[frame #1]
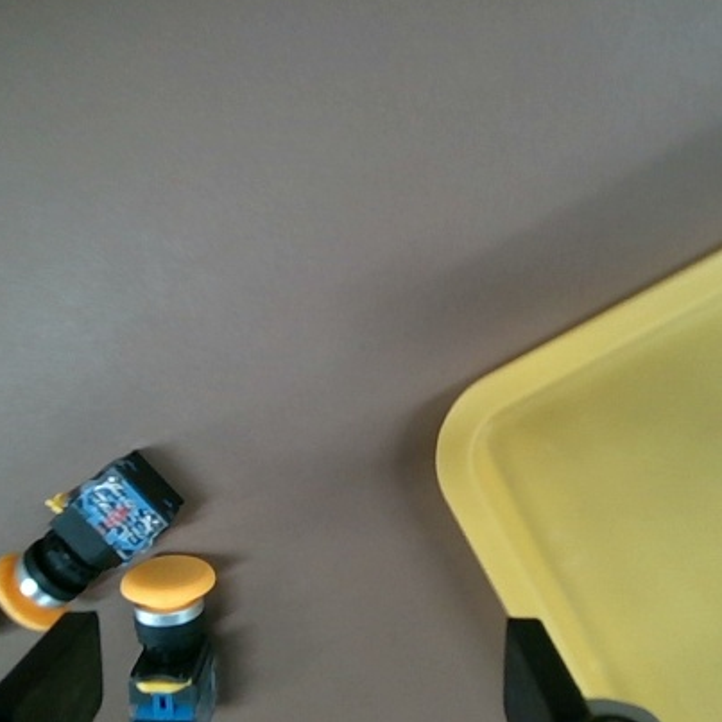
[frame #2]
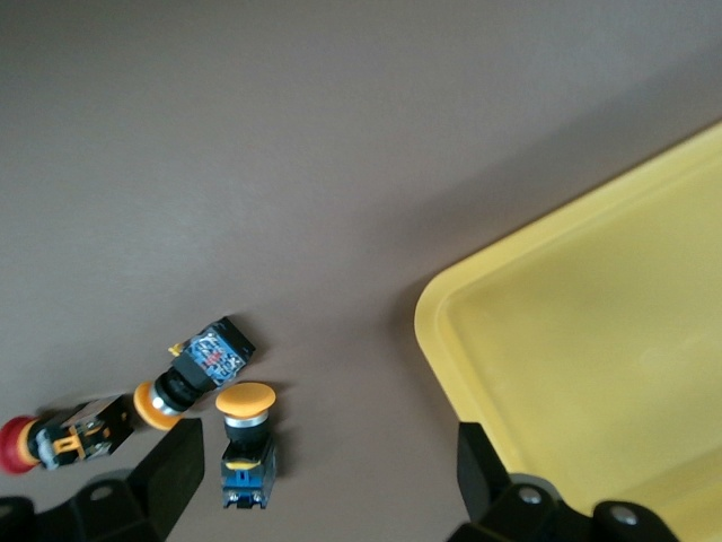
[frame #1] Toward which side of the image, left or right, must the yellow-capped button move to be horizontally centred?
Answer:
Right
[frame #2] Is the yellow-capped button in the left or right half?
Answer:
Left
